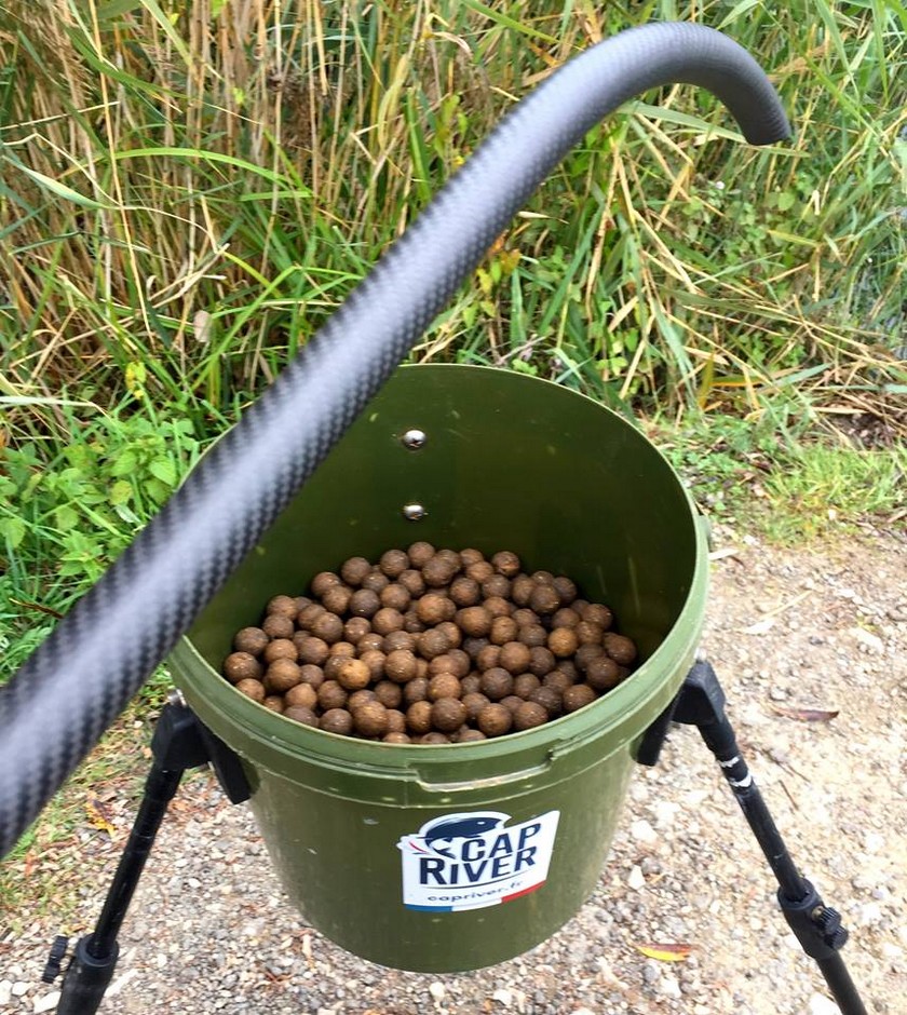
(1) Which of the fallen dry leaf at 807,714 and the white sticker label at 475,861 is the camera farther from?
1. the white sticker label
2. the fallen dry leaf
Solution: 2
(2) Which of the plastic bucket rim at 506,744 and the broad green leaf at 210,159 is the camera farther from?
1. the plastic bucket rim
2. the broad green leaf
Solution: 2
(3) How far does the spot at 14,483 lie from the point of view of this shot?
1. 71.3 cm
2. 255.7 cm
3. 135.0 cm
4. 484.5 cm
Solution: 3
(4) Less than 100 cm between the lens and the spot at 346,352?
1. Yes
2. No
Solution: 1
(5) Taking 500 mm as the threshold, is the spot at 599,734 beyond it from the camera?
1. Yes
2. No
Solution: 1
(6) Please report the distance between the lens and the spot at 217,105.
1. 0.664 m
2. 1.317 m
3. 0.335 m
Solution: 2
